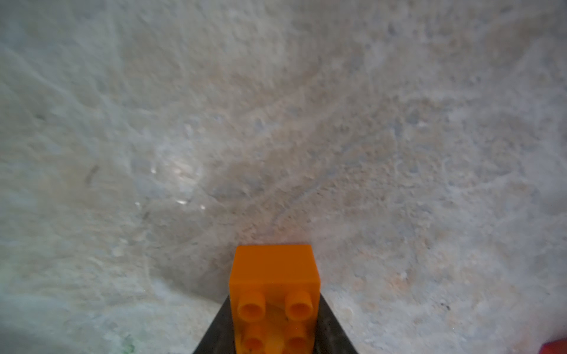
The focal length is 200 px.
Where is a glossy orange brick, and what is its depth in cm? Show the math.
Pixel: (274, 284)
Edges: (230, 299), (319, 299)
Size in pixels = 319 - 230 = 89 px
Actual size: about 3.1 cm
Distance = focal length * actual size / size in pixels = 200 * 3.1 / 89 = 7.0 cm
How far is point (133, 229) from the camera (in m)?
0.075
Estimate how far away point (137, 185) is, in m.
0.069
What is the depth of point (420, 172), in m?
0.077
